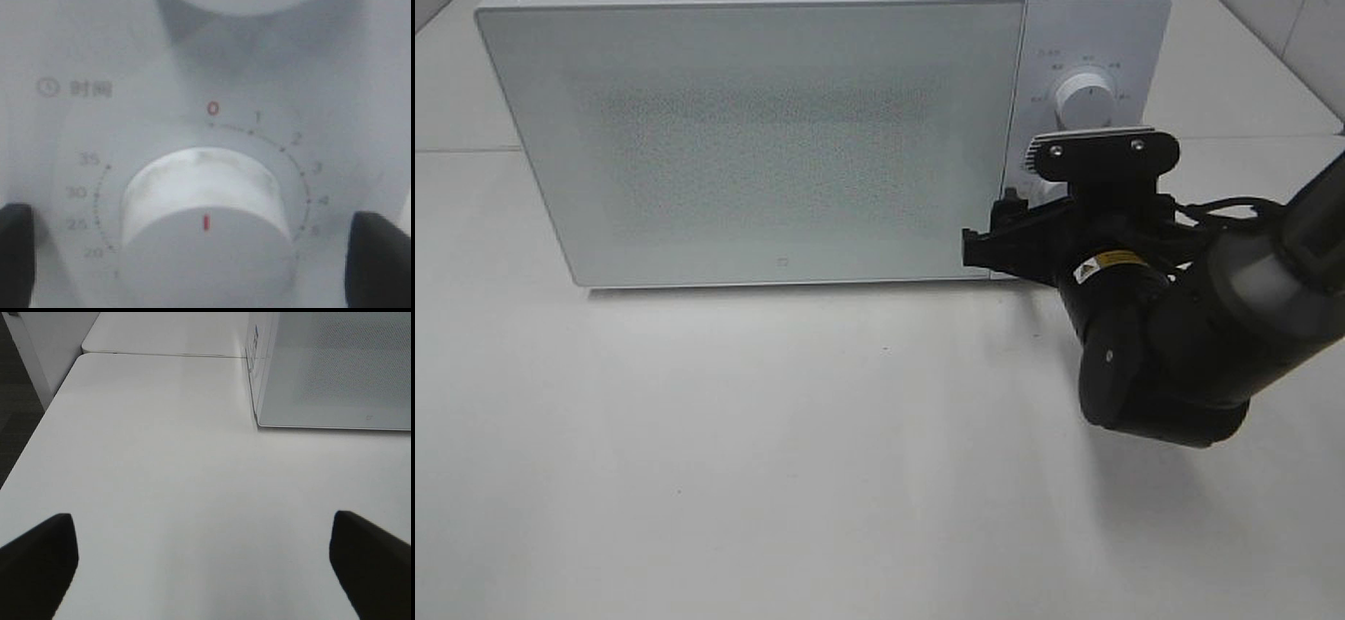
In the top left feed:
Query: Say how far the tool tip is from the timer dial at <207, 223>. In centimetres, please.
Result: 2.2 centimetres
